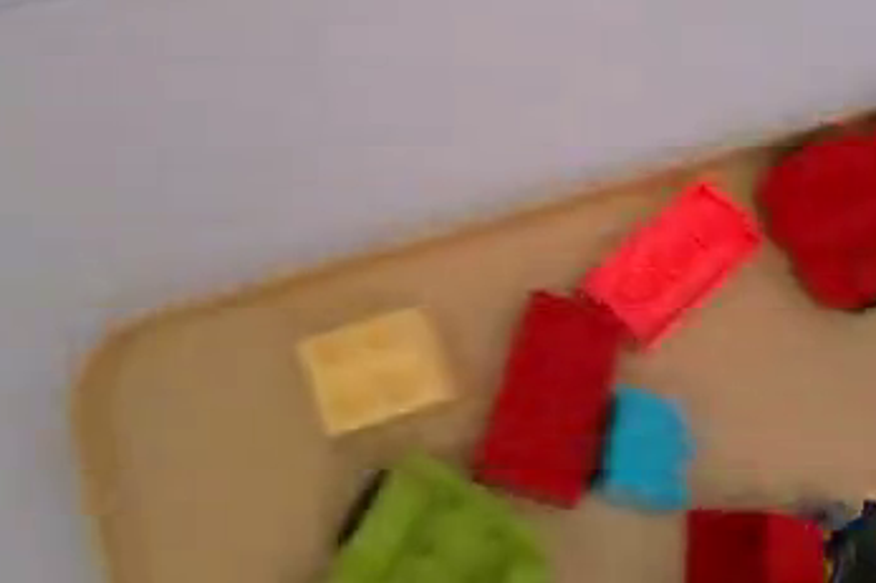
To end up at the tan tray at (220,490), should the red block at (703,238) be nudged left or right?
left
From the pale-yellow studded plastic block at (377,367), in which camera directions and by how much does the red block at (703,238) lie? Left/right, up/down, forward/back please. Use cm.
11cm to the right, 4cm up and 3cm forward
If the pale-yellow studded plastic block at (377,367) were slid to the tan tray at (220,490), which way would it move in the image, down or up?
down
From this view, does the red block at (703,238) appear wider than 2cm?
yes
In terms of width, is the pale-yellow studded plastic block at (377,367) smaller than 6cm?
yes
